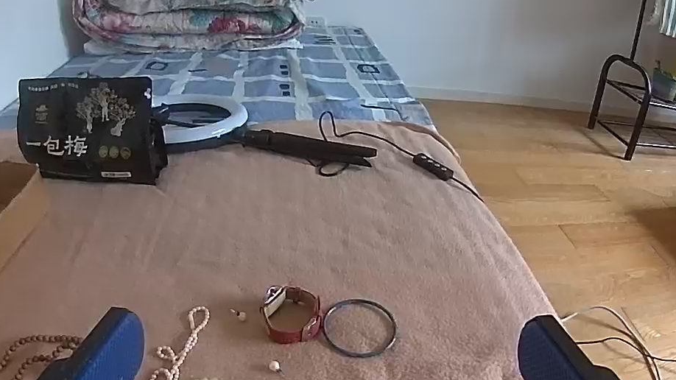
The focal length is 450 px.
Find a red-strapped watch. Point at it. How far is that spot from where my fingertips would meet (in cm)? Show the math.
Where the fingertips would meet: at (329, 304), depth ~ 12.9 cm
Red-strapped watch: at (280, 294), depth ~ 42.5 cm
Forward = object depth - fingertip depth = 42.5 - 12.9 = 29.6 cm
Right of the fingertips ~ -4.5 cm
Down from the fingertips ~ 7.3 cm
Total distance = sqrt(forward**2 + right**2 + down**2) = sqrt(29.6**2 + (-4.5)**2 + 7.3**2) = 30.8 cm
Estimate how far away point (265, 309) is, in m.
0.406
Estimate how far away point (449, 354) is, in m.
0.389
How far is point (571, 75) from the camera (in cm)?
197.0
